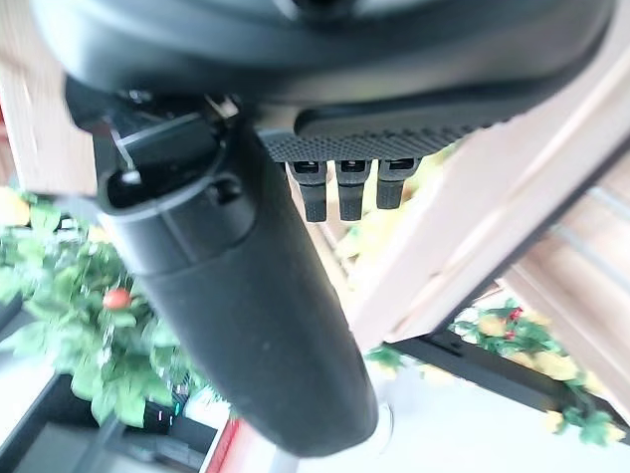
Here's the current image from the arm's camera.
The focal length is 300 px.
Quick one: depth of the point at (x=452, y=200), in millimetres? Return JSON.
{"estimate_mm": 122}
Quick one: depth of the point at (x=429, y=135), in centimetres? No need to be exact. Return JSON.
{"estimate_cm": 7}
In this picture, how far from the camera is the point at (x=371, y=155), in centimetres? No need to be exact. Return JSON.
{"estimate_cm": 9}
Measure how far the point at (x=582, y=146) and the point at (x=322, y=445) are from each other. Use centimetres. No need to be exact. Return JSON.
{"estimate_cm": 16}
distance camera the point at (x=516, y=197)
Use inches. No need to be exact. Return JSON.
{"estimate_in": 6}
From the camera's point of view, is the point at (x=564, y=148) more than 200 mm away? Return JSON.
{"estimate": false}
